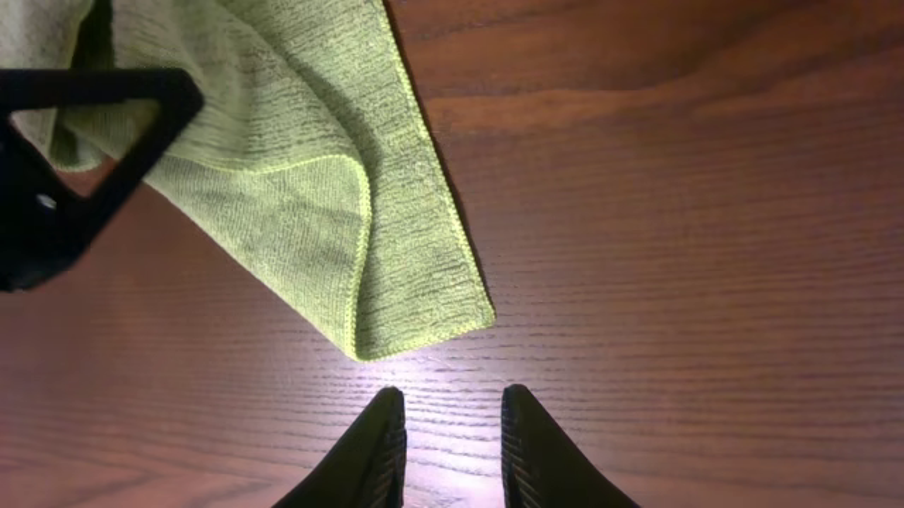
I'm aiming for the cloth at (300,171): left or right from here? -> left
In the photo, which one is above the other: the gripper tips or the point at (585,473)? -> the gripper tips
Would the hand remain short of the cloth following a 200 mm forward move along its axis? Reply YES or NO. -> NO
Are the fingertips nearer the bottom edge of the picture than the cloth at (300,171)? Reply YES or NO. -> YES
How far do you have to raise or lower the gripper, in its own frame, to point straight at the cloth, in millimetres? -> up 15
